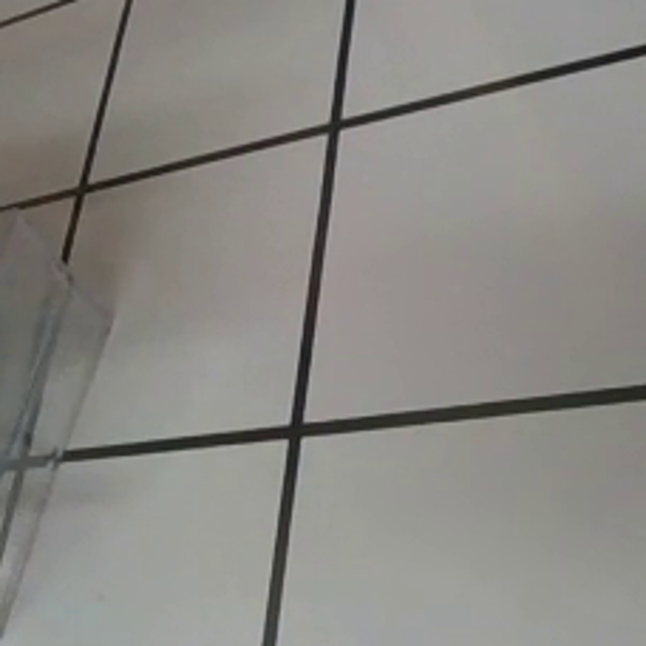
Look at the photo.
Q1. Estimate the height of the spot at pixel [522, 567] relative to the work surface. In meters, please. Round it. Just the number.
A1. 0.00

